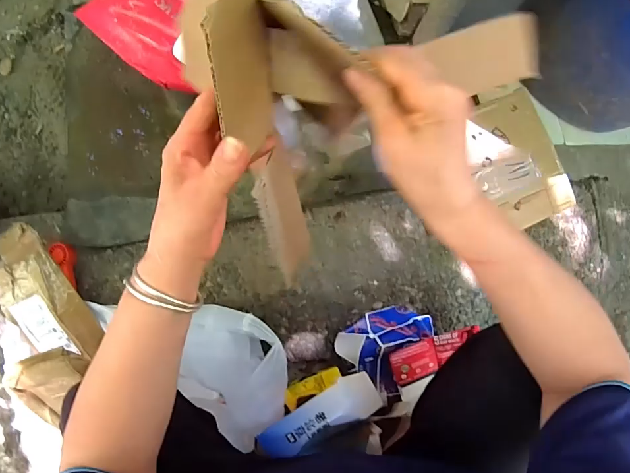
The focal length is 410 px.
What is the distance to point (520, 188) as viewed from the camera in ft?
1.772

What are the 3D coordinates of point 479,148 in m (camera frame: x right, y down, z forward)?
(0.239, -0.132, 0.551)

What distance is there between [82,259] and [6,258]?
13.4 cm

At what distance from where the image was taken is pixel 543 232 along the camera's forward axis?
2.172ft

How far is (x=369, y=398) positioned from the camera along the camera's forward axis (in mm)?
510

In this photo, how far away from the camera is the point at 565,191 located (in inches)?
20.96

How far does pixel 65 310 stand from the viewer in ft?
1.684

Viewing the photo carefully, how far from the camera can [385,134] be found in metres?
0.262

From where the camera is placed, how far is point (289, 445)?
18.52 inches

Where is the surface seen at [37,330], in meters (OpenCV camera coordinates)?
(-0.423, 0.133, 0.505)

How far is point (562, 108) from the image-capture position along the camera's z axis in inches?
24.72

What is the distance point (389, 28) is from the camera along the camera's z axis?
678mm

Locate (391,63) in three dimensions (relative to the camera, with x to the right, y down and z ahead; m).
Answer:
(0.051, -0.114, 0.247)
